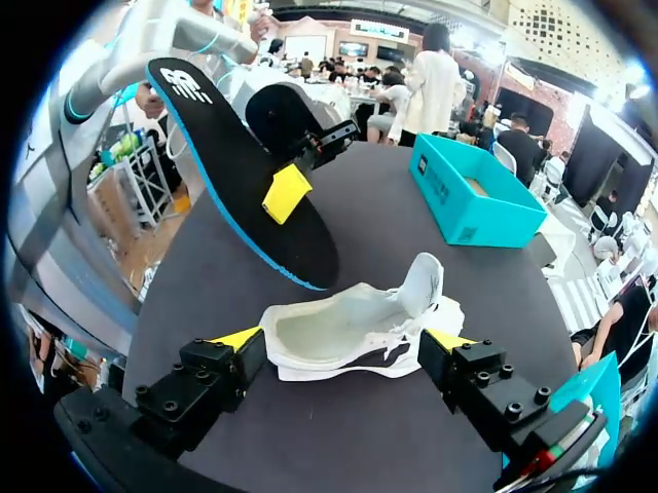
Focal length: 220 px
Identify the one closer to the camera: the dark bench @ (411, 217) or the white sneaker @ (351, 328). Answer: the white sneaker
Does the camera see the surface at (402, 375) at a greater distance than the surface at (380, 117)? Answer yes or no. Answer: no
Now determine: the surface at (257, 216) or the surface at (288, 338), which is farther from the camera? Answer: the surface at (288, 338)
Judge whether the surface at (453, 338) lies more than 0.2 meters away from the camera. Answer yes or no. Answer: no
